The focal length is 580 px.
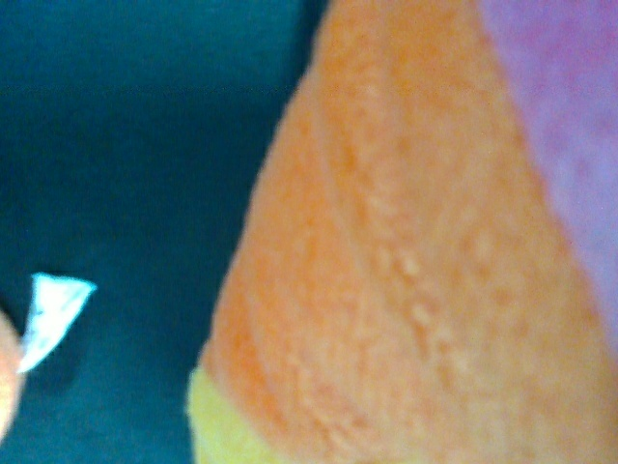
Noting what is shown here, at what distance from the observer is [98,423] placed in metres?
0.187

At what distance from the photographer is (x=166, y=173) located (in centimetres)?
18.7

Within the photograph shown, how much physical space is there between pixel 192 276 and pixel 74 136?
0.058m

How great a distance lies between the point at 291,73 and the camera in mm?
186

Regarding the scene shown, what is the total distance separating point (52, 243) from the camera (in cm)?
18.7

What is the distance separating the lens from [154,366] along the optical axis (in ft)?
0.613

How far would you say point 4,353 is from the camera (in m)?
0.165

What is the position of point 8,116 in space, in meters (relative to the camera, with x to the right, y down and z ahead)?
(-0.095, -0.037, 0.188)

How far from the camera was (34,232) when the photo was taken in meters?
0.187

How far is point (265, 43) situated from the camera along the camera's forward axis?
186mm

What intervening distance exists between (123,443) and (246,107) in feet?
0.371

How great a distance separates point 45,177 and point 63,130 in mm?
16

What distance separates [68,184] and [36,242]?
0.068 feet

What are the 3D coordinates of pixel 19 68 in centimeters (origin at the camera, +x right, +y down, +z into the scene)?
(-9.2, -5.2, 18.7)

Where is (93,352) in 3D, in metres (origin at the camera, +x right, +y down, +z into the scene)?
(-0.069, 0.038, 0.187)

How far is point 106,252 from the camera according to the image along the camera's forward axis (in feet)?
0.614

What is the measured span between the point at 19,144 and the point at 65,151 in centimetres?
1.4
